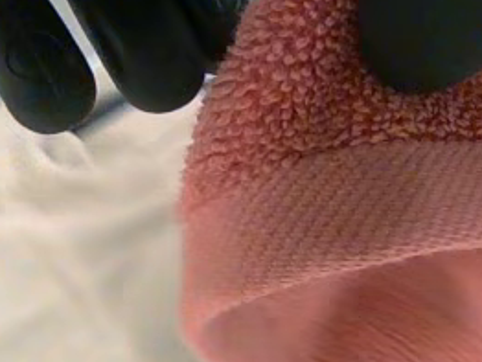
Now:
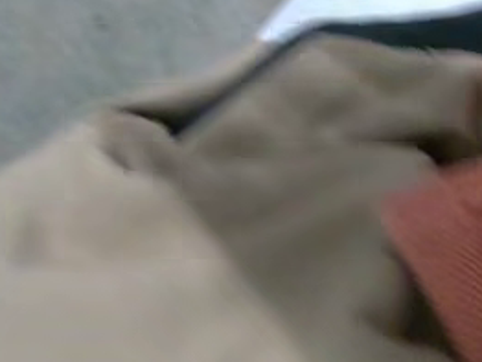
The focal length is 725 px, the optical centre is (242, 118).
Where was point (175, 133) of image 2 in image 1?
[71, 133]
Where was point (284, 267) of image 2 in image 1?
[149, 224]
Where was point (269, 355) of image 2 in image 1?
[138, 267]
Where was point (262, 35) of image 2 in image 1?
hidden
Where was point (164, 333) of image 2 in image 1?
[81, 254]
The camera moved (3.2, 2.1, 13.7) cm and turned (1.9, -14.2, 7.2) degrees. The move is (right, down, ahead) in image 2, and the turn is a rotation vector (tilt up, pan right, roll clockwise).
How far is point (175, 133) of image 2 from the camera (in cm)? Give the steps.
Same point in image 1: (71, 133)
Lens distortion: small
Without the rotation = (71, 133) rotated by (-1.9, 14.2, -7.2) degrees = (258, 166)
Parallax in x = 258 - 175 = 83 px
Pixels from centre = 258 - 242 = 16 px
Depth = (focal length * move right - pixels from centre * move ahead) / parallax = (725 * 3.2 - 16 * 13.7) / 83 = (2320 - 219.2) / 83 = 2100.8 / 83 = 25.3 cm
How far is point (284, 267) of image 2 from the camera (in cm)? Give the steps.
Same point in image 1: (149, 224)
Lens distortion: small
Without the rotation = (149, 224) rotated by (-1.9, 14.2, -7.2) degrees = (345, 248)
Parallax in x = 345 - 284 = 61 px
Pixels from centre = 345 - 242 = 103 px
Depth = (focal length * move right - pixels from centre * move ahead) / parallax = (725 * 3.2 - 103 * 13.7) / 61 = (2320 - 1411.1) / 61 = 908.9 / 61 = 14.9 cm
